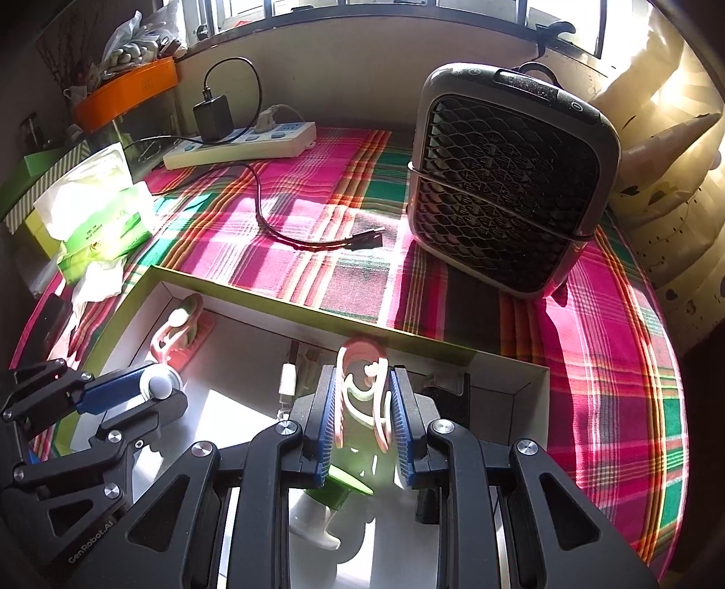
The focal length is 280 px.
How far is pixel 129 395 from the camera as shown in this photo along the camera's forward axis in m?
0.110

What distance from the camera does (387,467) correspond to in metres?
0.114

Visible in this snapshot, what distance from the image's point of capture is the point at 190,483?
0.051 m

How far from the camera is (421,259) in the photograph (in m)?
0.191

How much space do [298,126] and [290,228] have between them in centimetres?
20.8

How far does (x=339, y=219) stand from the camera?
223 millimetres

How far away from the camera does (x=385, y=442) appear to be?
0.106m

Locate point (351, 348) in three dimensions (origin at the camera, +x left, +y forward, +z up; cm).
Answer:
(0.4, 12.3, -2.0)

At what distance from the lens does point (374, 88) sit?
0.354 m

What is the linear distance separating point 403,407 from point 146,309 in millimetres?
179

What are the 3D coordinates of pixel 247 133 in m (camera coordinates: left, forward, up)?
(0.163, 0.324, 0.246)

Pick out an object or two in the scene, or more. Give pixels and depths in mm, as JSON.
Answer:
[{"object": "black charger", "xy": [213, 115], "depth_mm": 289}, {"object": "white power strip", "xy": [240, 145], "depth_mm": 301}]

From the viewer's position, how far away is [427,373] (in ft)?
0.427

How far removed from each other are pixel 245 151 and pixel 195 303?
0.863ft

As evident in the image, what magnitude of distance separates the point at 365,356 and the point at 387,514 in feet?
0.252

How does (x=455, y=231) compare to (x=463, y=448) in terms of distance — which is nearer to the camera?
(x=463, y=448)

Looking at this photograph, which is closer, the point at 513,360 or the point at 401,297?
the point at 513,360
